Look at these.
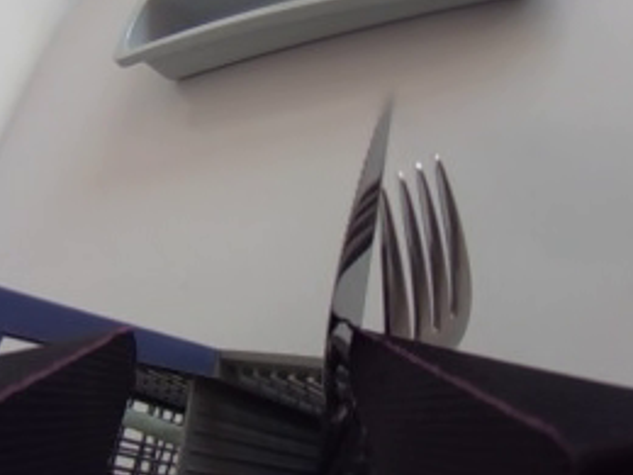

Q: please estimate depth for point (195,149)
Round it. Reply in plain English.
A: In camera coordinates, point (195,149) has a depth of 17 inches.
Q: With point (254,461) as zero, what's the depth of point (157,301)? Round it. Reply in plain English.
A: The extra depth of point (157,301) over point (254,461) is 7 inches.
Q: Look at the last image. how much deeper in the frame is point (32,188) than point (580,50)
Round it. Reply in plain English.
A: Taking point (580,50) as the reference, point (32,188) is farther away by 9 inches.
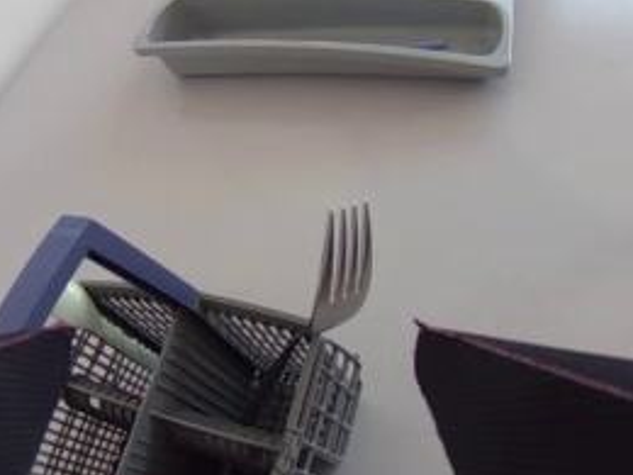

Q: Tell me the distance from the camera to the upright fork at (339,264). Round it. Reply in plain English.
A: The range from the camera to the upright fork at (339,264) is 8 inches.
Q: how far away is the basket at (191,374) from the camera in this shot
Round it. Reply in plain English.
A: Measured from the camera, the basket at (191,374) is 11 inches away.
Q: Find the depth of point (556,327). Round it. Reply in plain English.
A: Point (556,327) lies at roughly 13 inches from the camera.
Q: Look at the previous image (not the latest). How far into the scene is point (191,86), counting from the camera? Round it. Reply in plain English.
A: Looking through the camera, point (191,86) is about 18 inches away.
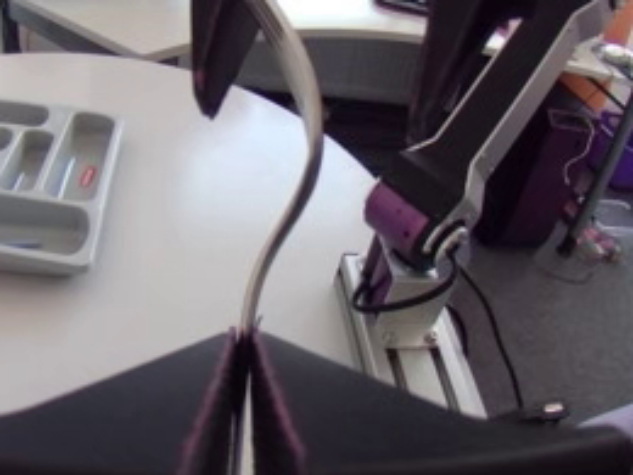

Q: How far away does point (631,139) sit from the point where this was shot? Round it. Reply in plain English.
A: From the look of it, point (631,139) is 102 inches from the camera.
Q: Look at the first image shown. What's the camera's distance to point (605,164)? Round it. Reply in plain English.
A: Point (605,164) lies at roughly 10 inches from the camera.
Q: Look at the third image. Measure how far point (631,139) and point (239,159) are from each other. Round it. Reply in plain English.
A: Measured in 3D, the distance from point (631,139) to point (239,159) is 103 inches.
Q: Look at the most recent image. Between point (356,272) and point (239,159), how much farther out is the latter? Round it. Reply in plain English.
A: The additional distance from the camera to point (239,159), beyond point (356,272), is 7 inches.
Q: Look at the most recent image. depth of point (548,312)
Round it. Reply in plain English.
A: From where the picture was taken, point (548,312) is about 66 inches away.
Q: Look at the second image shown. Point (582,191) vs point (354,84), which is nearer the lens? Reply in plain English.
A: Weighing point (582,191) against point (354,84) for camera distance, the nearer is point (582,191).
